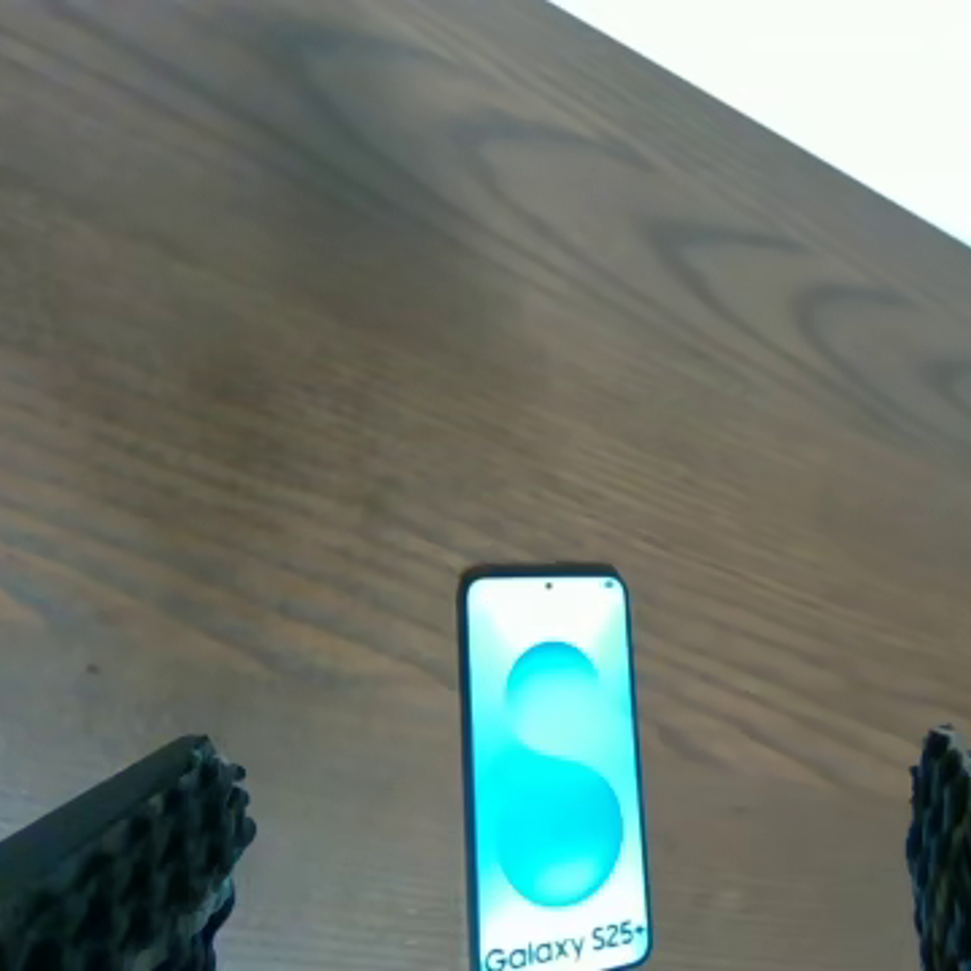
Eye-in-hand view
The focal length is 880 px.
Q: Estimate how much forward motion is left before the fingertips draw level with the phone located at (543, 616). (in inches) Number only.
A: 9.0
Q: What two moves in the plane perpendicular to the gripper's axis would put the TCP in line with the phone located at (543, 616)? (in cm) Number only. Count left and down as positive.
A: [+1.7, +13.3]
